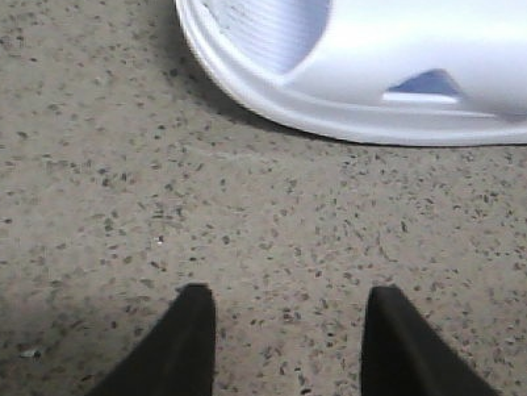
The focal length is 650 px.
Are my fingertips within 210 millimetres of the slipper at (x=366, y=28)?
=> Yep
